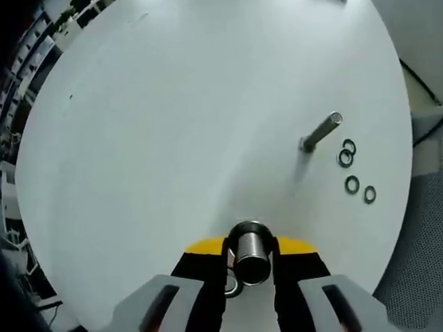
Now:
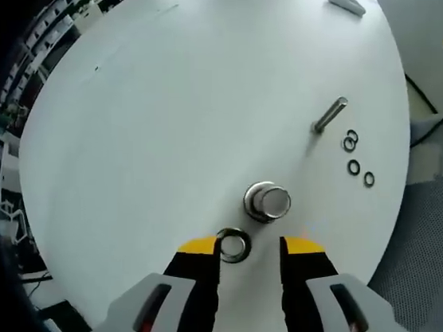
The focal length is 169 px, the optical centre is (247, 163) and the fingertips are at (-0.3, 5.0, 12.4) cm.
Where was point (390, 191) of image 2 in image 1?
[392, 203]
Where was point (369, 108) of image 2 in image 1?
[366, 110]
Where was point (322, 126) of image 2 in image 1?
[313, 144]
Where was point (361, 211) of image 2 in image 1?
[361, 230]
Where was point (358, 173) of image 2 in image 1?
[358, 190]
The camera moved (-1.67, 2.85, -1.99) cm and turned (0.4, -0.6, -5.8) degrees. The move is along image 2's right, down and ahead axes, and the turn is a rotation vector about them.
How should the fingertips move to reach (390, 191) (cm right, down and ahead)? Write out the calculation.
Same point in image 1: (392, 203)
Lens distortion: too large to triangulate
Depth: about 16.1 cm
Right of the camera: about 18.7 cm
Down from the camera: about 3.7 cm
Offset = (right, down, depth) - fingertips = (18.7, 3.7, 16.1) - (-0.3, 5.0, 12.4) = (19.0, -1.3, 3.7) cm
Is that point where the fingertips would close? no
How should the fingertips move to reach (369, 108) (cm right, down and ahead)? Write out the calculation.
Same point in image 1: (366, 110)
Lens distortion: too large to triangulate
Depth: about 18.8 cm
Right of the camera: about 17.6 cm
Down from the camera: about -7.9 cm
Offset = (right, down, depth) - fingertips = (17.6, -7.9, 18.8) - (-0.3, 5.0, 12.4) = (17.9, -12.9, 6.4) cm
Is that point where the fingertips would close? no
